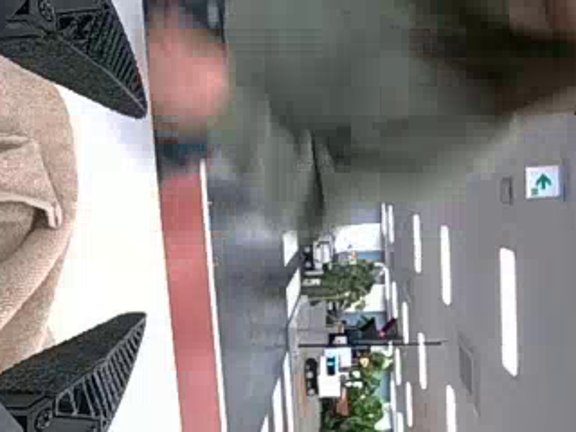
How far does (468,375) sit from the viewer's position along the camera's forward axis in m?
5.21

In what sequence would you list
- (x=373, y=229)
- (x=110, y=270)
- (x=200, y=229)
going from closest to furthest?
(x=110, y=270), (x=200, y=229), (x=373, y=229)

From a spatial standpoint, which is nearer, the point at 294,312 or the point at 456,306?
the point at 456,306

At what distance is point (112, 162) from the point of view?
0.46 meters

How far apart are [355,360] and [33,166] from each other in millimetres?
11234

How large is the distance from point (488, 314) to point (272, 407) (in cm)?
293.4

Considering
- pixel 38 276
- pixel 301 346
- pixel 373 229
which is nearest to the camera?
pixel 38 276

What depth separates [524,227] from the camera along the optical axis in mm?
3455

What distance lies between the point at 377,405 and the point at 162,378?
10.66 m

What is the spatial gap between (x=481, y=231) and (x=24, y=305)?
194.16 inches

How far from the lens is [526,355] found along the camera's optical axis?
356.2cm

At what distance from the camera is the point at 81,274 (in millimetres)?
395

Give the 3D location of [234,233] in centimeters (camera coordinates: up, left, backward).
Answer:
(-17.2, 53.1, -396.5)

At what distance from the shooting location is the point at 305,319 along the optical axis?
811.8 cm

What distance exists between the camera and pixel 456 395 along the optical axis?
571.9 cm

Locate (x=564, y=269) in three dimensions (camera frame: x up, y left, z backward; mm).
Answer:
(-403, -2095, -2862)

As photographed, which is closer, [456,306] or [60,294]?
[60,294]

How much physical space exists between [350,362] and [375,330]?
4.46 metres

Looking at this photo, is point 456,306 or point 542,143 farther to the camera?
point 456,306

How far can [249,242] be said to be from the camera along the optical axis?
14.709ft

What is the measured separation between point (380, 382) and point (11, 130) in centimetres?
1129.3

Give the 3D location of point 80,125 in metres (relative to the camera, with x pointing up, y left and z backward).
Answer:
(0.095, 0.216, -0.409)

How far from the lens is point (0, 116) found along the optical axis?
0.31m
